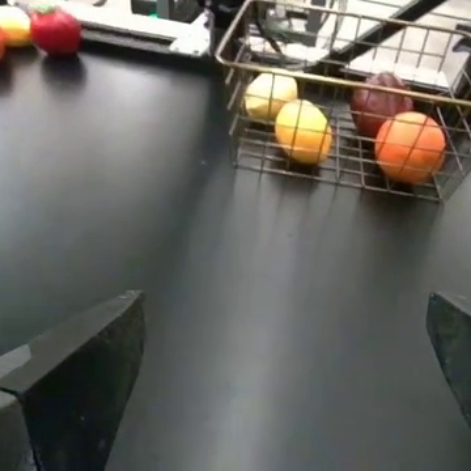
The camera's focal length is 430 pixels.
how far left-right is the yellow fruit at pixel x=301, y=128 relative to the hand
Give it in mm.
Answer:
38 to the right
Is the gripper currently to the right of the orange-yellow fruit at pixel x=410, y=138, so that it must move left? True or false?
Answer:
false
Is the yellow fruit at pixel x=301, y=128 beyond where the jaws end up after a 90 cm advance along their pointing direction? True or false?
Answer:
false
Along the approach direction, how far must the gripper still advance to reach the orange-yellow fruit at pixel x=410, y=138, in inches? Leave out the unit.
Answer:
13.6
